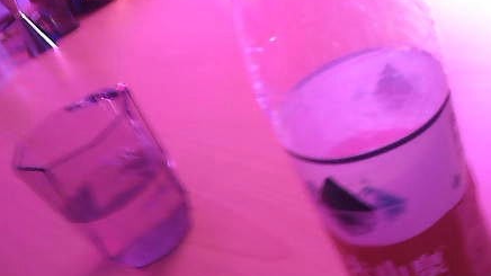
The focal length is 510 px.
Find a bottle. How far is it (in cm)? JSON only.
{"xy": [335, 30], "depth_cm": 14.5}
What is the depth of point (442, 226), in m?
0.177
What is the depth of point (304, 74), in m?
0.151
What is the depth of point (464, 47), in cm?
42.1
